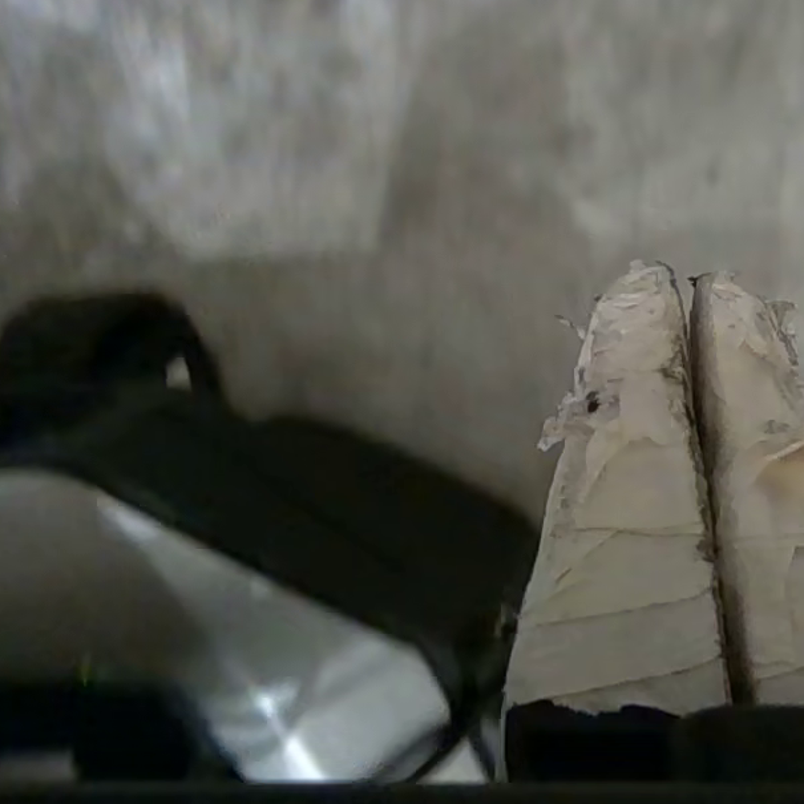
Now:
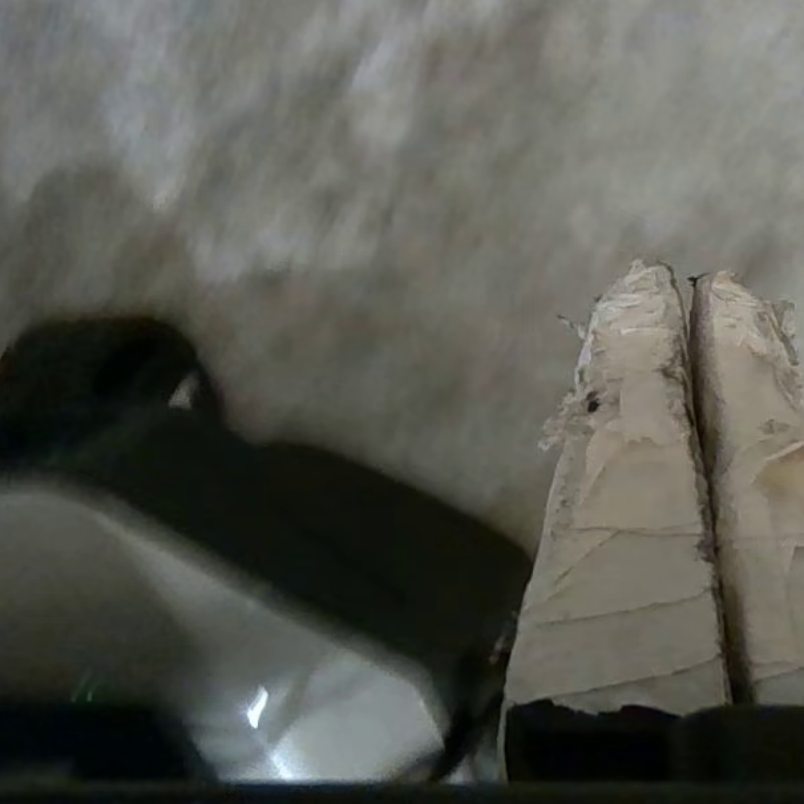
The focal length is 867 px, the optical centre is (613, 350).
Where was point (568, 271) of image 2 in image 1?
[541, 47]
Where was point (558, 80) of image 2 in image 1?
out of view
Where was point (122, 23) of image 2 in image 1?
out of view
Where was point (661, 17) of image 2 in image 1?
out of view
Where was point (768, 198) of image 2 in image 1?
out of view
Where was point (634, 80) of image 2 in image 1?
out of view
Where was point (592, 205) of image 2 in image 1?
out of view
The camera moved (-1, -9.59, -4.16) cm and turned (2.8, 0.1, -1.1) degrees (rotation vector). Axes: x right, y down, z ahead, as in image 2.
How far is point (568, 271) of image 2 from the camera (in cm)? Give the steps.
Same point in image 1: (541, 47)
Lens distortion: small
With the camera's turn undone = (541, 47) rotated by (-2.8, -0.1, 1.1) degrees = (546, 92)
Disparity in y = 92 - 271 = -179 px
Pixels from centre = 92 - 350 = -258 px
Depth = (focal length × move down - pixels from centre × move ahead) / disparity = (867 × (-9.59) - (-258) × (-4.16)) / (-179) = (-8314.53 - 1073.28) / (-179) = -9387.81 / (-179) = 52.4 cm
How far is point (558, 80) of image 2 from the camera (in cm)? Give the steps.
Same point in image 1: out of view, so can't triangulate
Depth ≈ 48.0 cm
